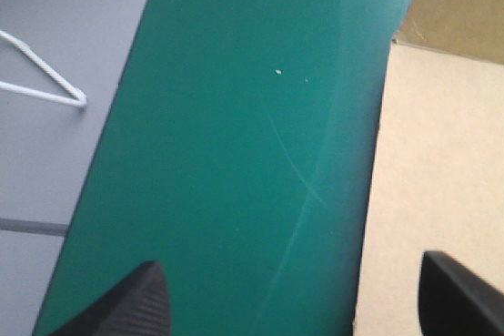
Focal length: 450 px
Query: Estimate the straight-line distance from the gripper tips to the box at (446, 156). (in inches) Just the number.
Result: 9.7
